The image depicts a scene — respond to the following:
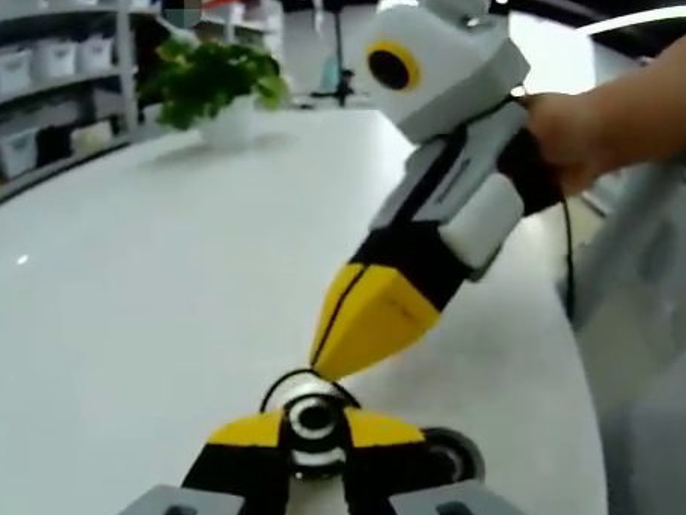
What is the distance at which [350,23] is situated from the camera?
4.17 meters

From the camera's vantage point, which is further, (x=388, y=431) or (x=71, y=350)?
(x=71, y=350)

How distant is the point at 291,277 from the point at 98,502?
20.1cm

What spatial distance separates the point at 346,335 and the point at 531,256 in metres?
0.26

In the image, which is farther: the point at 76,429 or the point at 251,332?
the point at 251,332

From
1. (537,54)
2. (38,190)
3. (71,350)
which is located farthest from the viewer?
(537,54)

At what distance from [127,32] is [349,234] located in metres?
2.48

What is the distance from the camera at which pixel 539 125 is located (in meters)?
0.13

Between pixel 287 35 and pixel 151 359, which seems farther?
pixel 287 35

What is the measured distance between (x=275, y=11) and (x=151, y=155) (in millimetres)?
4273

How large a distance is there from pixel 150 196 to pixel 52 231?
171mm

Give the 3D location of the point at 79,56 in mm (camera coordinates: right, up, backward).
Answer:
(-1652, 1347, -1234)

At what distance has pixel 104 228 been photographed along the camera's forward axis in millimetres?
329

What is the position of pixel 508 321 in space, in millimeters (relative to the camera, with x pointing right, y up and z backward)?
(118, -44, -203)

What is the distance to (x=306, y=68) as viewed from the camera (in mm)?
4399

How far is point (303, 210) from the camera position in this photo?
1.185ft

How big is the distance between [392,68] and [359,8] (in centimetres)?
550.6

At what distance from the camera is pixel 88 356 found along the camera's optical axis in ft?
0.51

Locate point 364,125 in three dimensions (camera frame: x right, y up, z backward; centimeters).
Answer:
(8.0, 45.2, -104.0)

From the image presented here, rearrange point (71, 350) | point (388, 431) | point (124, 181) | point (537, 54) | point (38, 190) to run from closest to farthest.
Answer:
point (388, 431), point (71, 350), point (124, 181), point (38, 190), point (537, 54)

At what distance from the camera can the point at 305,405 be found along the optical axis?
4.79 inches

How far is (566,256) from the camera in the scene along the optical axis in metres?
0.29

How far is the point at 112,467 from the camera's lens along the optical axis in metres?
0.10
